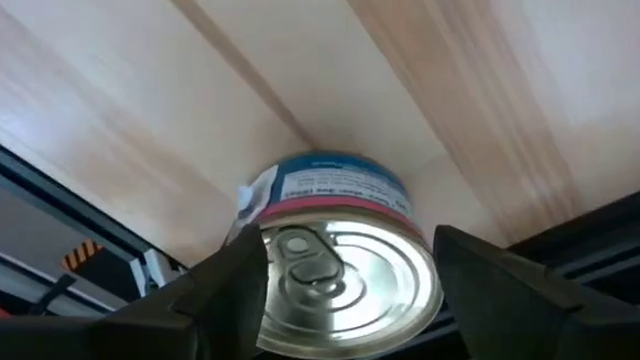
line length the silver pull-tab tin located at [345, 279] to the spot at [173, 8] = 0.10 meters
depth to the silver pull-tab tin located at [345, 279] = 0.12 meters
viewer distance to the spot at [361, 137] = 0.13 meters
